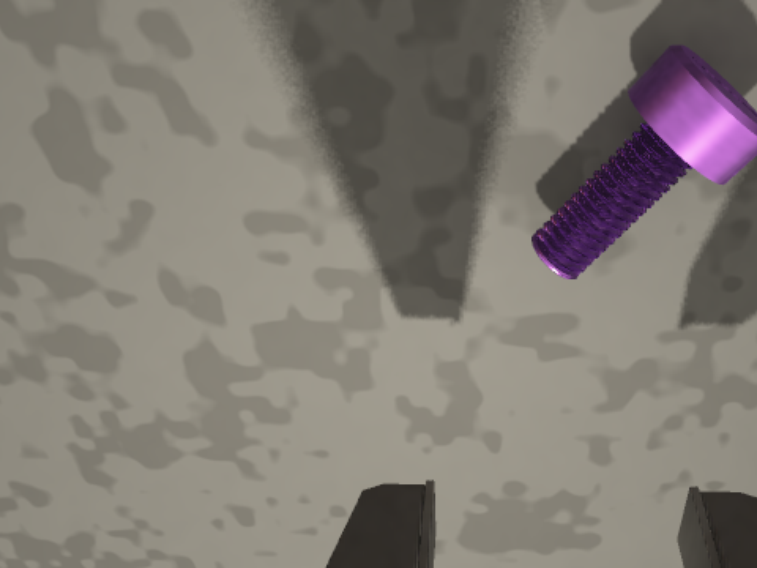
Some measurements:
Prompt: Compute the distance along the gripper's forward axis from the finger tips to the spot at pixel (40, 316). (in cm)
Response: roughly 2.7 centimetres

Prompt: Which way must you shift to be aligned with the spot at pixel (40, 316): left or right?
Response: left

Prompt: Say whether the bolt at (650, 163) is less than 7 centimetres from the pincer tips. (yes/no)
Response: yes

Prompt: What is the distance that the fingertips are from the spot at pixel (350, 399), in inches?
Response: roughly 1.6 inches

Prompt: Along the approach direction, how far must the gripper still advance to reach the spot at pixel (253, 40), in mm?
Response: roughly 26 millimetres

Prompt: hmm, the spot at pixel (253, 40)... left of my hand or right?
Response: left

